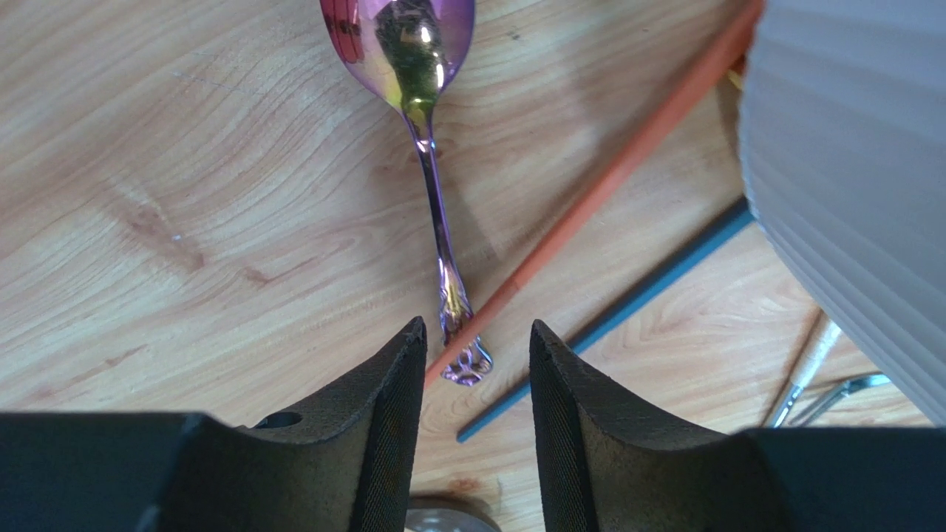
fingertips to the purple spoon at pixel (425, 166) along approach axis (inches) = 1.1
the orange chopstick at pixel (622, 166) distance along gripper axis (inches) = 1.4
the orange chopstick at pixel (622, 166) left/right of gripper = right
